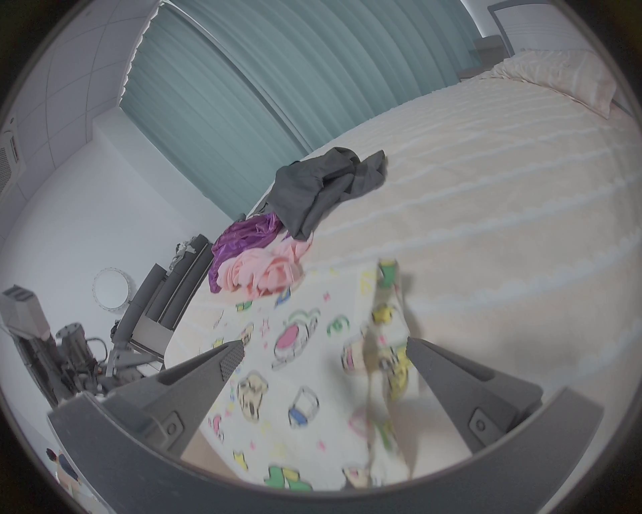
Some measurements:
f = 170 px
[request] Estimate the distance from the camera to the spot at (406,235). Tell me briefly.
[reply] It's roughly 7.9 inches from the lens.
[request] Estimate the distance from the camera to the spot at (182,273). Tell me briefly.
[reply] It's roughly 66.6 inches from the lens.
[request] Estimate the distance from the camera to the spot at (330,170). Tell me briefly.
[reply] It's roughly 14.9 inches from the lens.
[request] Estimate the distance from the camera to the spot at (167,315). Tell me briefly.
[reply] It's roughly 56.0 inches from the lens.
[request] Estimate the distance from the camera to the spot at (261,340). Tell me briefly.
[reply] It's roughly 7.0 inches from the lens.
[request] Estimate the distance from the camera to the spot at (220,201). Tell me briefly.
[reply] It's roughly 81.4 inches from the lens.
